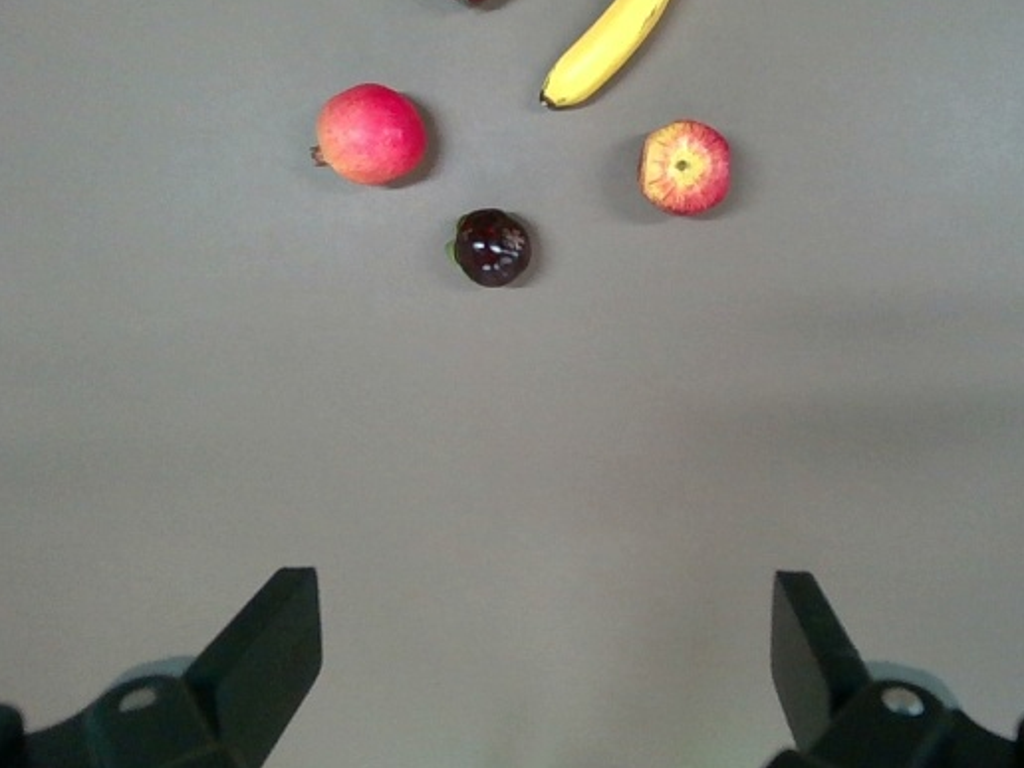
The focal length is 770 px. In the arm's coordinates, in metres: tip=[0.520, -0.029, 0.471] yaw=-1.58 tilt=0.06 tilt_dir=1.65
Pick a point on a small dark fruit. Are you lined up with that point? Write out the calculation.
Small dark fruit: pixel (493, 243)
Where the gripper would land: (617, 340)
Offset right in the image ≈ -0.091 m
Offset up in the image ≈ 0.082 m
Image right, in the arm's axes = (cos(yaw), sin(yaw)) = (cos(-1.58), sin(-1.58)) = (-0.009, -1.000)
Image up, in the arm's axes = (-sin(yaw), cos(yaw)) = (1.000, -0.009)
Move = offset right × image right + offset up × image up = -0.091 × (-0.009, -1.000) + 0.082 × (1.000, -0.009) = (0.083, 0.090) m
Goal = tip + move = (0.520, -0.029) + (0.083, 0.090) = (0.603, 0.061) m
Length of the move = √(0.083² + 0.090²) = 0.122 m
Lined up (within 0.02 m)? 0.122 ≥ 0.02, so no
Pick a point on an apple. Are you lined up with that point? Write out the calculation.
Apple: pixel (681, 173)
Where the gripper would land: (617, 340)
Offset right in the image ≈ 0.051 m
Offset up in the image ≈ 0.129 m
Image right, in the arm's axes = (cos(yaw), sin(yaw)) = (cos(-1.58), sin(-1.58)) = (-0.009, -1.000)
Image up, in the arm's axes = (-sin(yaw), cos(yaw)) = (1.000, -0.009)
Move = offset right × image right + offset up × image up = 0.051 × (-0.009, -1.000) + 0.129 × (1.000, -0.009) = (0.129, -0.052) m
Goal = tip + move = (0.520, -0.029) + (0.129, -0.052) = (0.649, -0.081) m
Length of the move = √(0.129² + (-0.052)²) = 0.139 m
Lined up (within 0.02 m)? 0.139 ≥ 0.02, so no
